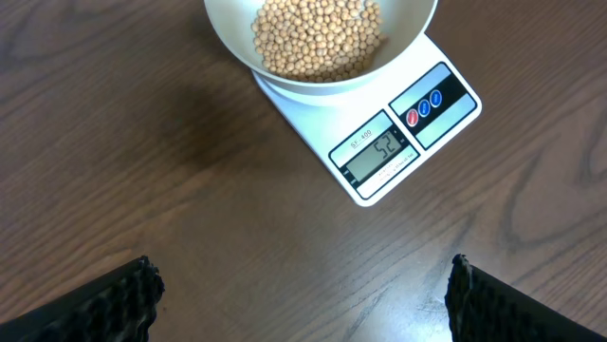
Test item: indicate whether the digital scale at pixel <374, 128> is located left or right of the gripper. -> To bring the tool in line with the digital scale at pixel <374, 128>, nudge it right.
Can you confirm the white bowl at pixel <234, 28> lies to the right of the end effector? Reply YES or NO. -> NO.
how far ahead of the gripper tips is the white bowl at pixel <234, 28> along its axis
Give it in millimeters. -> Measured along the approach axis, the fingertips are short of the white bowl at pixel <234, 28> by 205 millimeters.
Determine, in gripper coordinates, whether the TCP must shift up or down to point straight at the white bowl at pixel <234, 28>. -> For pointing at the white bowl at pixel <234, 28>, the required vertical shift in the gripper's own frame is up.
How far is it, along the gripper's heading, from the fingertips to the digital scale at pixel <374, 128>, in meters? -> The fingertips would draw level with the digital scale at pixel <374, 128> after a forward move of 0.203 meters.
